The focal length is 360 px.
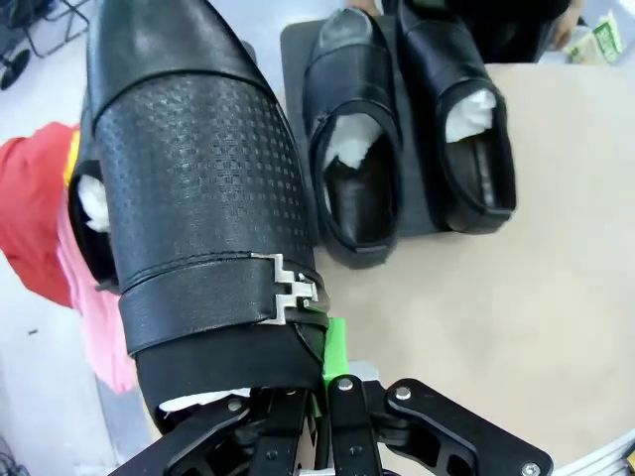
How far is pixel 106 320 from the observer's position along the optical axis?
0.872 metres

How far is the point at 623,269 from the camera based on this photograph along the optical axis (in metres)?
0.391

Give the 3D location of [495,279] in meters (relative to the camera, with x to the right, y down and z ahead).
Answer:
(0.217, 0.044, 0.409)

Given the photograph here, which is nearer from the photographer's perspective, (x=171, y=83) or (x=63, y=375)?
(x=171, y=83)

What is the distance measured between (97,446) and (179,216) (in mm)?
1847

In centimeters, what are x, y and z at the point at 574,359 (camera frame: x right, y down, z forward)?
(34.1, 15.5, 37.9)

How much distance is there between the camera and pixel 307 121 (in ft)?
1.112

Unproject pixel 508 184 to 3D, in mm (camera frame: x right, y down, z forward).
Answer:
(167, -52, 288)

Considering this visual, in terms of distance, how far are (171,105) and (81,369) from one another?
176.9 cm

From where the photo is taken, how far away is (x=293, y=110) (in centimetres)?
36.0

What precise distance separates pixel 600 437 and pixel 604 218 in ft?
1.065

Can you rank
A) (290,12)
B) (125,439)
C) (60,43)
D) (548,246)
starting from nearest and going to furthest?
(548,246) < (125,439) < (290,12) < (60,43)

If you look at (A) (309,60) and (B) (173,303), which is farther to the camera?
(A) (309,60)

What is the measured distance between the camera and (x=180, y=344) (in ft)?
0.335

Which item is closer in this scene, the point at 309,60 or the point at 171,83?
the point at 171,83

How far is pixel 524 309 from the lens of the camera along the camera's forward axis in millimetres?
399

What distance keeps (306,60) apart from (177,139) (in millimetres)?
292

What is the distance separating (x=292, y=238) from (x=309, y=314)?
0.092ft

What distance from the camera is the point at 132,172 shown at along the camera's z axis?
111 millimetres

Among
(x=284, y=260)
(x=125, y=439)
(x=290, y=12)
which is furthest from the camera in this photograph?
(x=290, y=12)

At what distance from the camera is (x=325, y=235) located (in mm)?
297

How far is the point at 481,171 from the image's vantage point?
322mm

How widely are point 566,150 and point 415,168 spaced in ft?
0.905
